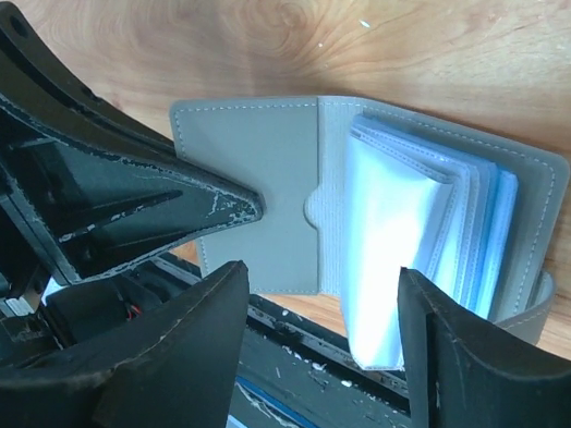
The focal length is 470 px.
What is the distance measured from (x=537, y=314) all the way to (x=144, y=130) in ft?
0.55

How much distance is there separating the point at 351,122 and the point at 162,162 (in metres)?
0.08

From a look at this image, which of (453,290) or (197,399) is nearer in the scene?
(197,399)

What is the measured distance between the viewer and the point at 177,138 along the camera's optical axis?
0.637 feet

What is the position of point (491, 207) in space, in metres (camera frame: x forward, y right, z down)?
(0.146, 0.068, -0.002)

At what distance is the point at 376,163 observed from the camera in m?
0.17

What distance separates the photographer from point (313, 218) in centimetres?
21.4

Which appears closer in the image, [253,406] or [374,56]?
[374,56]

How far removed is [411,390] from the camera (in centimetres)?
11.4

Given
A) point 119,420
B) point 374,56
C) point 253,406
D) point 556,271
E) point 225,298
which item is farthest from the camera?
point 253,406

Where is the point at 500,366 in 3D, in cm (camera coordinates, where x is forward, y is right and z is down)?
(6.6, 3.2, 2.3)

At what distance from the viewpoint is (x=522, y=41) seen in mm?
133

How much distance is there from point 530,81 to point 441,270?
69 mm

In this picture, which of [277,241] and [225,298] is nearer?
[225,298]

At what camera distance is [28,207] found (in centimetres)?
17.7

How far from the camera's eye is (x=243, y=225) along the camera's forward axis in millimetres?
218

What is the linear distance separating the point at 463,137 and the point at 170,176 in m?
0.11

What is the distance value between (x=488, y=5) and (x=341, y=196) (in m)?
0.09

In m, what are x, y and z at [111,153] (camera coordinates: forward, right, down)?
(0.179, -0.063, -0.022)

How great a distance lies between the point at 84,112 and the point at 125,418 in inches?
5.76

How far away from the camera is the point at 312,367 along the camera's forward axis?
11.68 inches

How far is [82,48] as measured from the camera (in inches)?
14.26

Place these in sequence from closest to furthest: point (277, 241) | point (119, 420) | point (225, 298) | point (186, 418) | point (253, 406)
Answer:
point (119, 420) → point (186, 418) → point (225, 298) → point (277, 241) → point (253, 406)
